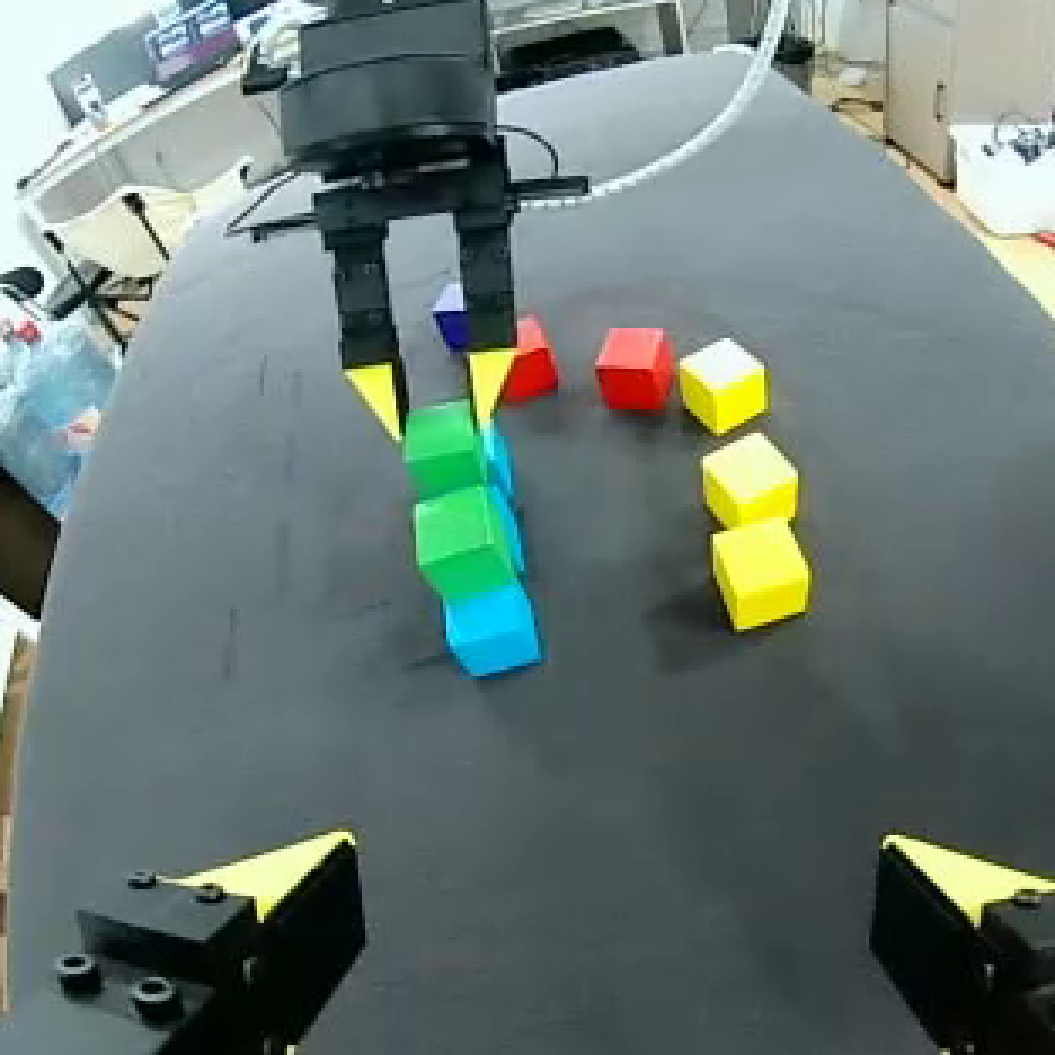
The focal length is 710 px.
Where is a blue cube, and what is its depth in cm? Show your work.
Location: (495, 623)
Edges: (452, 644), (533, 621)
Size in pixels = sqrt((533 - 452)^2 + (644 - 621)^2) = 84 px
Real size ≈ 3.3 cm
Depth = focal length * real size / size in pixels = 710 * 3.3 / 84 = 27.9 cm
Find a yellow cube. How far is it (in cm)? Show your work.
Location: (765, 579)
Edges: (747, 526), (778, 619)
Size in pixels = sqrt((778 - 747)^2 + (619 - 526)^2) = 98 px
Real size ≈ 3.8 cm
Depth = focal length * real size / size in pixels = 710 * 3.8 / 98 = 27.5 cm
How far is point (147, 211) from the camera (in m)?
1.382
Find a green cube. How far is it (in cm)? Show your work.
Location: (464, 556)
Edges: (443, 494), (476, 593)
Size in pixels = sqrt((476 - 443)^2 + (593 - 494)^2) = 104 px
Real size ≈ 4.1 cm
Depth = focal length * real size / size in pixels = 710 * 4.1 / 104 = 28.0 cm
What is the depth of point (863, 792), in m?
0.245
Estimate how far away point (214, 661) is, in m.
0.326
